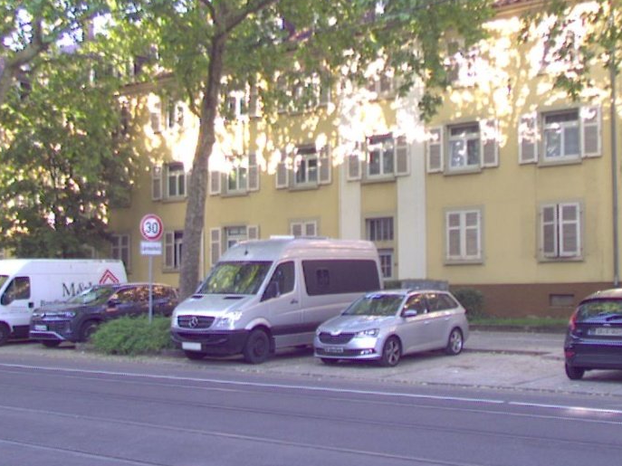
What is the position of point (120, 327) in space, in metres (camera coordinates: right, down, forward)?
(-4.52, 2.18, 21.28)

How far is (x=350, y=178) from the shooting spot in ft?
108

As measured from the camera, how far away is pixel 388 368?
17411mm

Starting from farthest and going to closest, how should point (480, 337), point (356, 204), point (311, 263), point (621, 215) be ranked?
point (356, 204) → point (621, 215) → point (480, 337) → point (311, 263)

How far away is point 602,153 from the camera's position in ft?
91.1

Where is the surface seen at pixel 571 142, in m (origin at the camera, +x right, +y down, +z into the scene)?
(8.16, -2.73, 28.72)

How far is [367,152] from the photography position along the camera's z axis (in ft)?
108

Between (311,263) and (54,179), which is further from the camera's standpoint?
(54,179)

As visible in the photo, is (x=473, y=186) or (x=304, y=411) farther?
(x=473, y=186)

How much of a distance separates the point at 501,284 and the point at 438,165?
14.9 ft

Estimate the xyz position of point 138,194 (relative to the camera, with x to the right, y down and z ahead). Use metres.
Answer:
(-7.65, -1.66, 39.99)

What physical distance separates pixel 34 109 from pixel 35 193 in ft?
12.1

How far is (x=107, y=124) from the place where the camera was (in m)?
31.2

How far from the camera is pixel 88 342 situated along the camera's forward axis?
70.9 ft

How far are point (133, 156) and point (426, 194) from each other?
15.0m

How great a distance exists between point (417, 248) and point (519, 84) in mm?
6239

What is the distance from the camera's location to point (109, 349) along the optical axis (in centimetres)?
2069

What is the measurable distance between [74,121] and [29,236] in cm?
496

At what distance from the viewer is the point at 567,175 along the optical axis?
28386 mm

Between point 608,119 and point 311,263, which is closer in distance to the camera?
point 311,263

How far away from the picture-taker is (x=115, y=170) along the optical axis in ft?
122

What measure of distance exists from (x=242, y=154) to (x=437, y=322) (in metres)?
19.1

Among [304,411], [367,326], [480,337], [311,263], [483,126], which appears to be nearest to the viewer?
[304,411]
